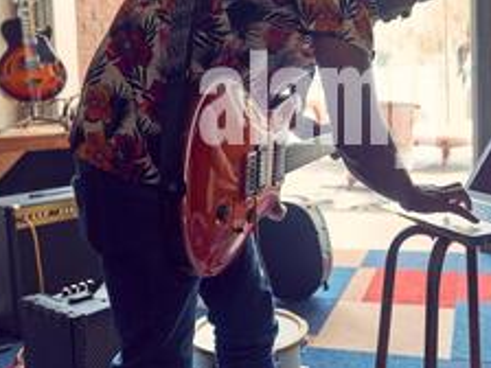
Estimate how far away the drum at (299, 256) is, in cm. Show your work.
Opposite edges: (294, 198), (294, 302)
True span ≈ 39.1 cm
Span in pixels = 302 − 198 = 104 px
Focal length ≈ 760 px
Distance from the camera = focal length × true span ÷ span in pixels = 760 × 39.1 ÷ 104 = 285.7 cm
